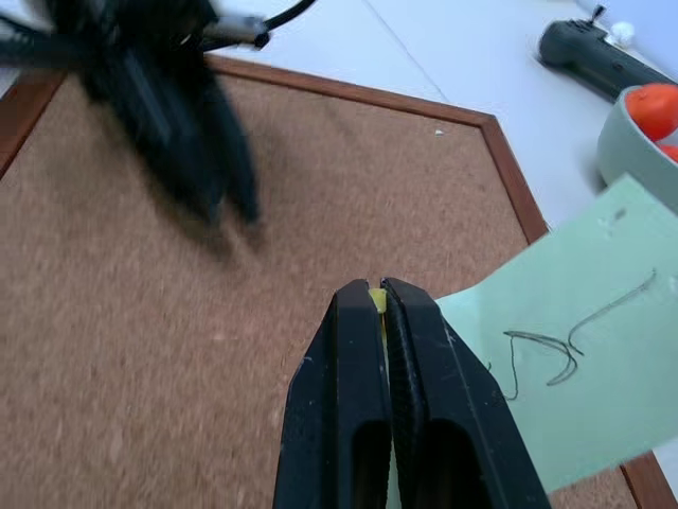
Q1. At what distance from the camera does pixel (623, 120) appear, in mm?
A1. approx. 297 mm

Q2. Tell me how far it is between pixel (222, 440) and pixel (40, 140). Answer in mm.
A2. approx. 161 mm

Q3. Judging from the image, how far is pixel (282, 366) from pixel (84, 401), in mm?
A3. approx. 66 mm

